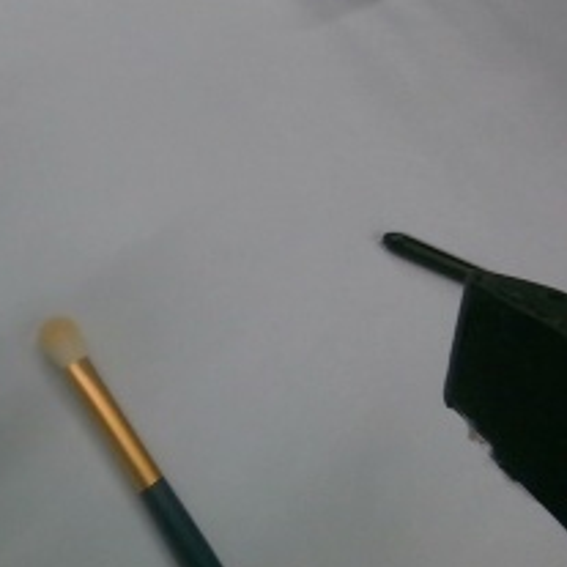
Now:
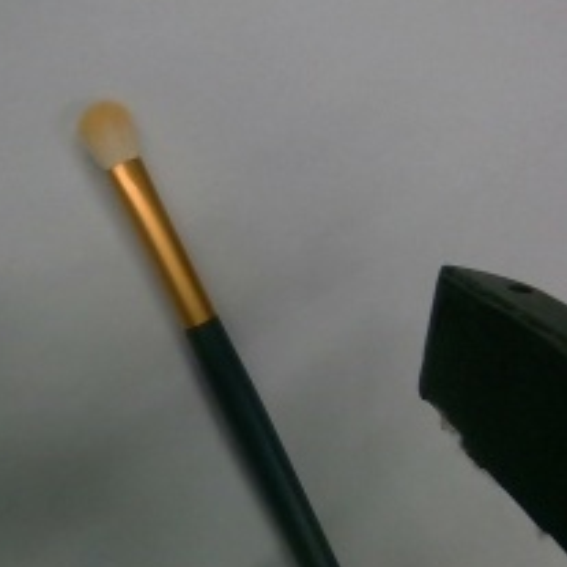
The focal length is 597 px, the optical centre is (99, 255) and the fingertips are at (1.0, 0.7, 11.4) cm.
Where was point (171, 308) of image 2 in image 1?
[125, 475]
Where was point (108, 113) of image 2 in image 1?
[60, 325]
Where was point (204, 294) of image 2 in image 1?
[151, 459]
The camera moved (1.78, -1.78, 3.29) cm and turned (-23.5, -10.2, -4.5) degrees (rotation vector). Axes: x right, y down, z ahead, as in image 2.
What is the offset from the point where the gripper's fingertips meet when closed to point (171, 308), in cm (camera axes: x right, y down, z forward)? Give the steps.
In image 1: (125, 475)
Lens distortion: small
Corrected for the turn = (125, 475) rotated by (23.5, 10.2, 4.5) degrees = (222, 228)
Shift in y = 228 - 308 = -80 px
Pixels from centre = 228 - 255 = -27 px
Depth = (focal length · move down - pixels from centre · move ahead) / shift = (597 · (-1.78) - (-27) · 3.29) / (-80) = (-1062.66 - (-88.83)) / (-80) = -973.83 / (-80) = 12.2 cm
Right of the camera = (x - centre x) · depth / focal length = (171 - 99) · 12.2 / 597 = 1.5 cm
Down from the camera = (y - centre y) · depth / focal length = (308 - 255) · 12.2 / 597 = 1.1 cm
From the fingertips = (right, down, depth) - fingertips = (1.5, 1.1, 12.2) - (1.0, 0.7, 11.4) = (0.5, 0.4, 0.8) cm
Between the fingers? maybe
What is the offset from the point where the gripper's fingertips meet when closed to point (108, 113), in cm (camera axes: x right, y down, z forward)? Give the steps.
In image 1: (60, 325)
Lens distortion: small
Corrected for the turn = (60, 325) rotated by (23.5, 10.2, 4.5) degrees = (173, 75)
Shift in x = 173 - 108 = 65 px
Pixels from centre = 173 - 99 = 74 px
Depth = (focal length · move right - pixels from centre · move ahead) / shift = (597 · 1.78 - 74 · 3.29) / 65 = (1062.66 - 243.46) / 65 = 819.2 / 65 = 12.6 cm
Right of the camera = (x - centre x) · depth / focal length = (108 - 99) · 12.6 / 597 = 0.2 cm
Down from the camera = (y - centre y) · depth / focal length = (113 - 255) · 12.6 / 597 = -3.0 cm
From the fingertips = (right, down, depth) - fingertips = (0.2, -3.0, 12.6) - (1.0, 0.7, 11.4) = (-0.8, -3.7, 1.2) cm
Between the fingers? no
